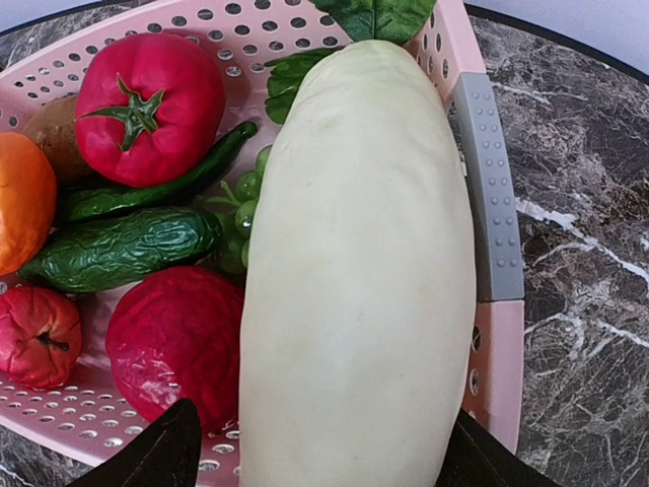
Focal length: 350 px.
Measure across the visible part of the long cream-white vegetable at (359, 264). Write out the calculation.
True size ~ 5.3 cm
Edge pixels: (250, 262), (474, 268)
Size in pixels = sqrt((474 - 250)**2 + (268 - 262)**2) = 224 px
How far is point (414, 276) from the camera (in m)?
0.068
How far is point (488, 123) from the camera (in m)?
0.101
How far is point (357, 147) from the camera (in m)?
0.082
